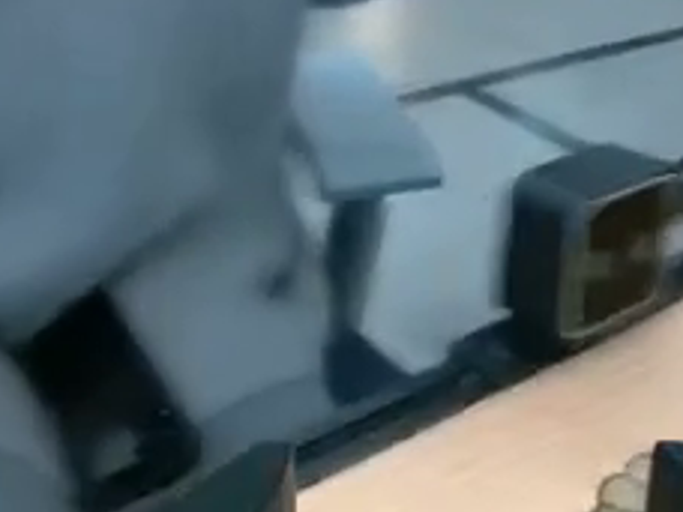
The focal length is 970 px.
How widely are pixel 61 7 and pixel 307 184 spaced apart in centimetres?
23.7

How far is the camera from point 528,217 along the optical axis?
0.872 ft

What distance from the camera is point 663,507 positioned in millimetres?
99

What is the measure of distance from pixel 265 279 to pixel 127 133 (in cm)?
13.9

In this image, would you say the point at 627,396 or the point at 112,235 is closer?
the point at 627,396

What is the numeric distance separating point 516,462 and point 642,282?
74 mm

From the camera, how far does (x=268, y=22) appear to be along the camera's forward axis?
66.5 cm

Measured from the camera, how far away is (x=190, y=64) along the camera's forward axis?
0.61 meters

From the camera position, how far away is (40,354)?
0.63m

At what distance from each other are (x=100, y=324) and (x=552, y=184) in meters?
0.42

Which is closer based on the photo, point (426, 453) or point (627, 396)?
point (426, 453)

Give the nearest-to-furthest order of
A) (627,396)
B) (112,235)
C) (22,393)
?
(627,396), (22,393), (112,235)

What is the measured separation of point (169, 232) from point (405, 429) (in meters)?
0.41

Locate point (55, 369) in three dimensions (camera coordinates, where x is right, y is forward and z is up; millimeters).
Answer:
(-184, 626, -74)

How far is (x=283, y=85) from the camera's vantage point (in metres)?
0.70

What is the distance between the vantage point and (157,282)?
628mm

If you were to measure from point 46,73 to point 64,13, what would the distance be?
33mm

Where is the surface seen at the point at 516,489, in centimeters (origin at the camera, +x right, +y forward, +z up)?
(4.4, 24.0, -5.9)

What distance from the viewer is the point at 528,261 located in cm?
27.0

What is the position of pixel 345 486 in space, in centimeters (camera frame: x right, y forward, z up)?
(0.1, 24.0, -5.8)

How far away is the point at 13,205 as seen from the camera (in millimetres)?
551

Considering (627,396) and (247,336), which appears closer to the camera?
(627,396)

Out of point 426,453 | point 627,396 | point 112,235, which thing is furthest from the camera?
point 112,235
